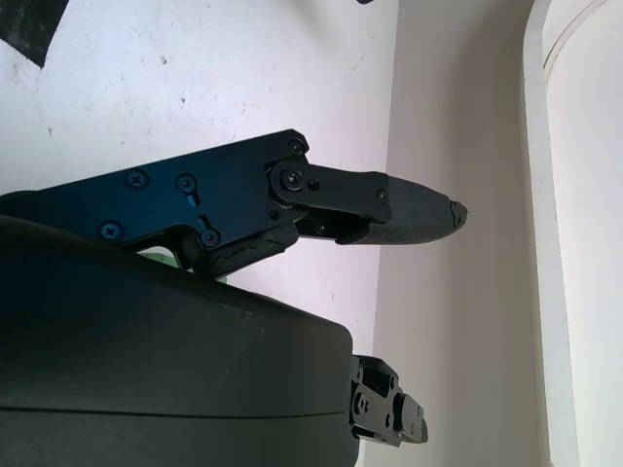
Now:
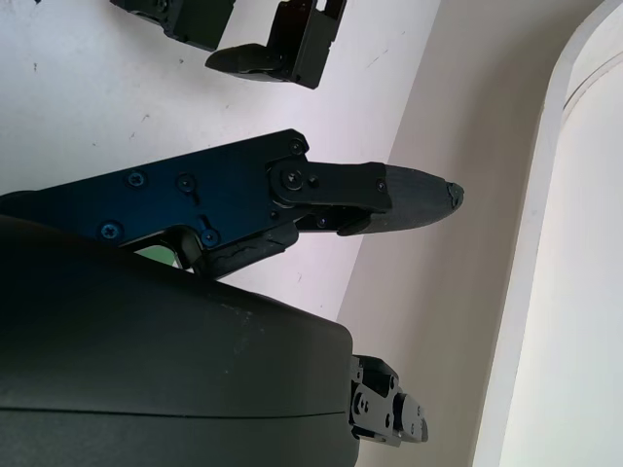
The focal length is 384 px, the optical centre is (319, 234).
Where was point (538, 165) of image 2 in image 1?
[535, 134]
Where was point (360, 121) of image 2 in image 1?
[352, 128]
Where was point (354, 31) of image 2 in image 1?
[329, 43]
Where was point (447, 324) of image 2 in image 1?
[482, 309]
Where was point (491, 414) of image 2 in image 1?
[553, 389]
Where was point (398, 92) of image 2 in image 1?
[379, 94]
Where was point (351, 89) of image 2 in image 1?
[338, 100]
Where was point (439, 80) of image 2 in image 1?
[415, 74]
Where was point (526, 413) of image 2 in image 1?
[581, 382]
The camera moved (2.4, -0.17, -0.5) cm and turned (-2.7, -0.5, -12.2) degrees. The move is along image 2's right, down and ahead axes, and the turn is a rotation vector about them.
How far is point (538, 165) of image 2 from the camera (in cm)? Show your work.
Match in image 1: (535, 134)
Lens distortion: small
With the camera's turn undone = (535, 134) rotated by (2.7, 0.5, 12.2) degrees = (560, 163)
Parallax in x = 560 - 538 = 22 px
Pixels from centre = 560 - 319 = 241 px
Depth = (focal length * move right - pixels from centre * move ahead) / parallax = (384 * 2.4 - 241 * (-0.5)) / 22 = (921.6 - (-120.5)) / 22 = 1042.1 / 22 = 47.4 cm
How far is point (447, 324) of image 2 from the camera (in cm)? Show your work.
Match in image 1: (482, 309)
Lens distortion: small
With the camera's turn undone = (482, 309) rotated by (2.7, 0.5, 12.2) degrees = (467, 324)
Parallax in x = 467 - 447 = 20 px
Pixels from centre = 467 - 319 = 148 px
Depth = (focal length * move right - pixels from centre * move ahead) / parallax = (384 * 2.4 - 148 * (-0.5)) / 20 = (921.6 - (-74)) / 20 = 995.6 / 20 = 49.8 cm
